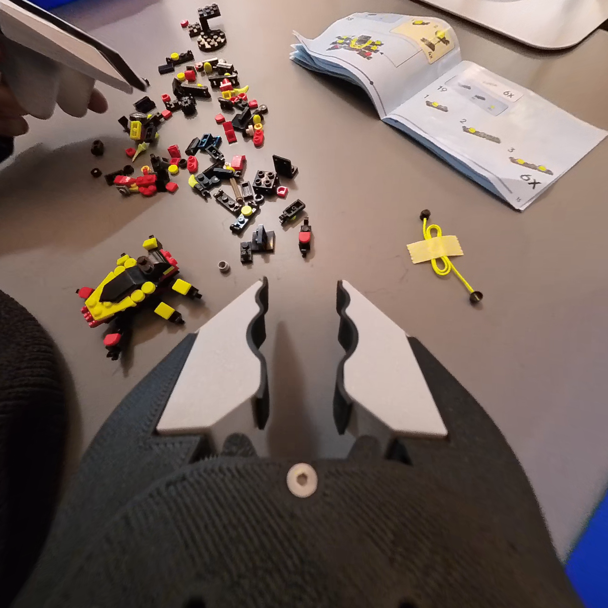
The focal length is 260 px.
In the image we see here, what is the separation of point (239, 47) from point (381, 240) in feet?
0.91

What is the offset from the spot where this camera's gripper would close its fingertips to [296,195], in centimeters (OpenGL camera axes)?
(-0.6, 7.1, -4.9)

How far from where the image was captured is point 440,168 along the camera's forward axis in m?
0.20

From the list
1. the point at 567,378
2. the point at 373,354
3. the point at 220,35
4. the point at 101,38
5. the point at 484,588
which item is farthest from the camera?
the point at 101,38

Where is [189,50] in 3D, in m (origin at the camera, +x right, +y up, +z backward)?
(-0.122, 0.269, -0.271)

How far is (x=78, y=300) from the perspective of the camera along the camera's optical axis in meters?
0.19

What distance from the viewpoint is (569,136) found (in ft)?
0.64

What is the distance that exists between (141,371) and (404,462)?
0.543 feet

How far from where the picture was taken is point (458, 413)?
2.61 inches

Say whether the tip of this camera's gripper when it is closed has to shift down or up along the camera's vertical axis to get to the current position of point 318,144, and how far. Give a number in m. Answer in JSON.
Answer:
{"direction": "up", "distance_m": 0.122}

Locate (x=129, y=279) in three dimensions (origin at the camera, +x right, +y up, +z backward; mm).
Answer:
(-111, 15, -163)

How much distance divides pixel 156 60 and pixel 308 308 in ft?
1.10

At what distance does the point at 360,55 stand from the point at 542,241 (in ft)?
0.70

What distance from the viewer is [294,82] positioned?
248 mm

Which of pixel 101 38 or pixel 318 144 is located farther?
pixel 101 38

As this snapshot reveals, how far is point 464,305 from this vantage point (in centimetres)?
16.1

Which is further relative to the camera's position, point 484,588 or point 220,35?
point 220,35

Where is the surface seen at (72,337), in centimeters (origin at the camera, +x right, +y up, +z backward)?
(-16.0, -2.3, -17.7)

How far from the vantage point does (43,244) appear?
0.21 m

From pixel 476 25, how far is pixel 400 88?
12.9 cm

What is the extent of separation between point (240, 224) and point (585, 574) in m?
0.26

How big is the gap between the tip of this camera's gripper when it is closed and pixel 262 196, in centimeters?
9.1

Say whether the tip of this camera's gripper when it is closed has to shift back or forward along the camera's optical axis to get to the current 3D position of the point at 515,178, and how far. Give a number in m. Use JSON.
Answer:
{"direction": "forward", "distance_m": 0.028}

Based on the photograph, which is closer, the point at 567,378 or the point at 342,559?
the point at 342,559

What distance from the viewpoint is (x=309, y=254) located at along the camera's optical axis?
0.602 feet

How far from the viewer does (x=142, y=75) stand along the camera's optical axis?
272mm

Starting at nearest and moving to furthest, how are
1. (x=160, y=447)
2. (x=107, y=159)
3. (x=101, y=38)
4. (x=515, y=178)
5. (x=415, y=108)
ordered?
1. (x=160, y=447)
2. (x=515, y=178)
3. (x=415, y=108)
4. (x=107, y=159)
5. (x=101, y=38)
